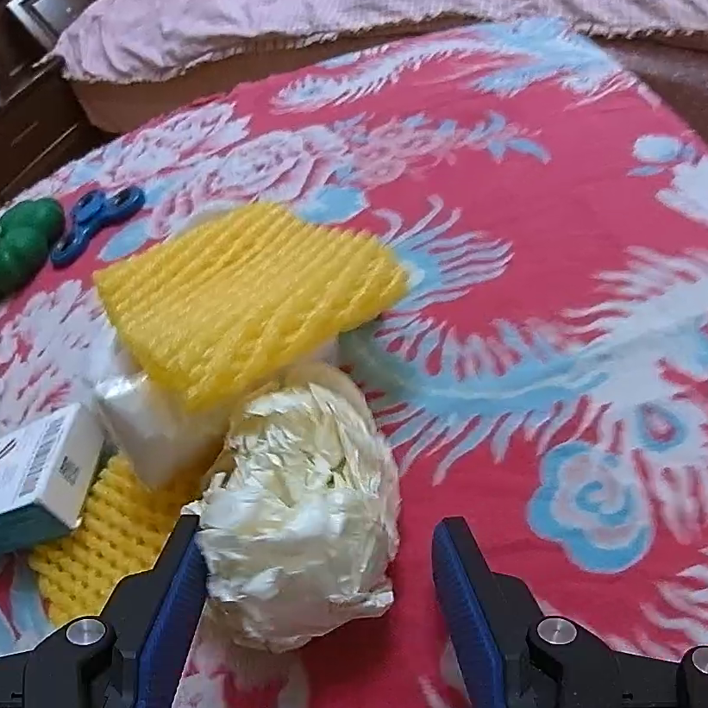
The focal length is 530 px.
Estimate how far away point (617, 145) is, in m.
0.198
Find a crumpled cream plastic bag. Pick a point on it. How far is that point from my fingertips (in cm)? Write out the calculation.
Where the fingertips would meet: pixel (331, 538), depth ~ 12.9 cm
Crumpled cream plastic bag: pixel (301, 513), depth ~ 10.9 cm
Forward = object depth - fingertip depth = 10.9 - 12.9 = -2.0 cm
Right of the fingertips ~ -0.7 cm
Down from the fingertips ~ -1.1 cm
Straight-line distance = sqrt(forward**2 + right**2 + down**2) = sqrt((-2.0)**2 + (-0.7)**2 + (-1.1)**2) = 2.4 cm
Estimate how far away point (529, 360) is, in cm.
15.7
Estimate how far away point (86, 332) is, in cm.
24.6
